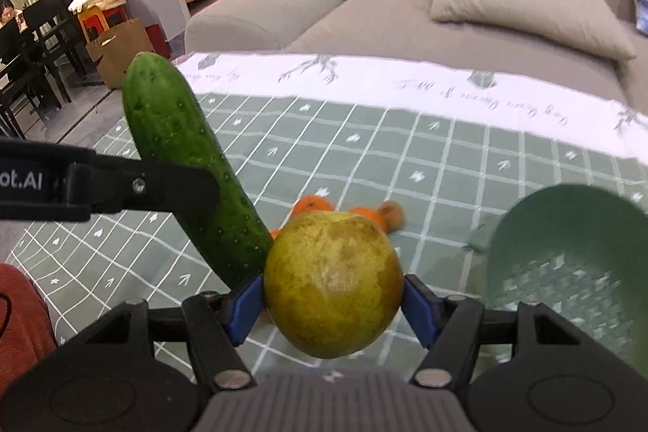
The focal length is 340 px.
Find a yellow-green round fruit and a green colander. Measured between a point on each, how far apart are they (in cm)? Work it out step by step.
Yellow-green round fruit: at (332, 277), depth ≈ 11.3 cm
Green colander: at (573, 248), depth ≈ 26.6 cm
Offset across the image ≈ 22.9 cm
Depth offset = 26.6 - 11.3 = 15.3 cm
Total distance = √(offset across the image² + depth offset²) = √(22.9² + 15.3²) = 27.5 cm
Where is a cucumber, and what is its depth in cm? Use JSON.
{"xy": [169, 126], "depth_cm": 12.5}
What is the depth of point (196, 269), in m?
0.336
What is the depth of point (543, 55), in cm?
52.2
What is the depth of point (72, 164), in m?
0.063
